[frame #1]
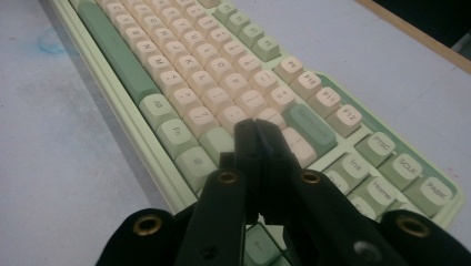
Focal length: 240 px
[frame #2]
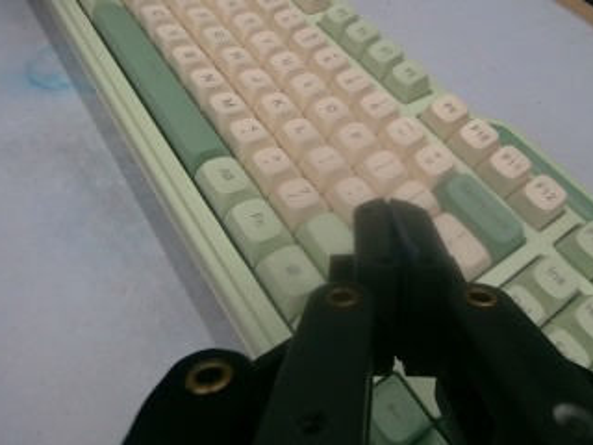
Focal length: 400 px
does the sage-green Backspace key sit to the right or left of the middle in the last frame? right
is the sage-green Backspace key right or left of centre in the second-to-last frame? right
